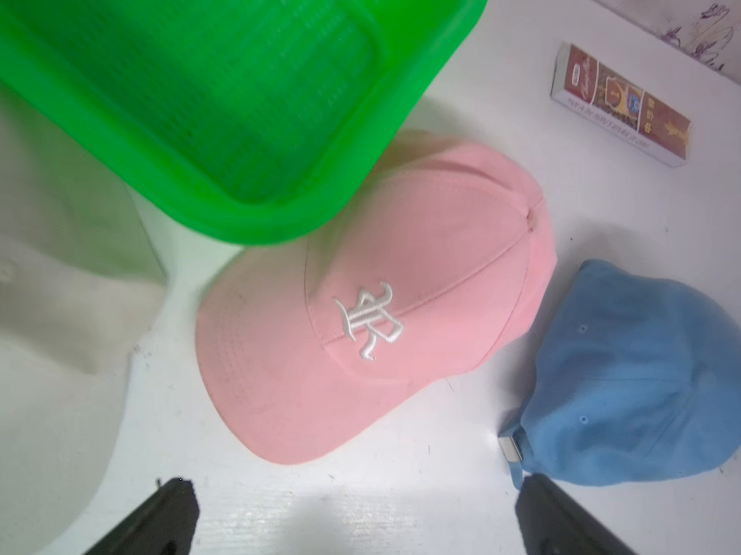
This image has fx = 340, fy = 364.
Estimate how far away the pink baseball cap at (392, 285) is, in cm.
21.3
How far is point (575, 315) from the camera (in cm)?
28.1
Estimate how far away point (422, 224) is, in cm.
19.5
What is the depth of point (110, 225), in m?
0.198
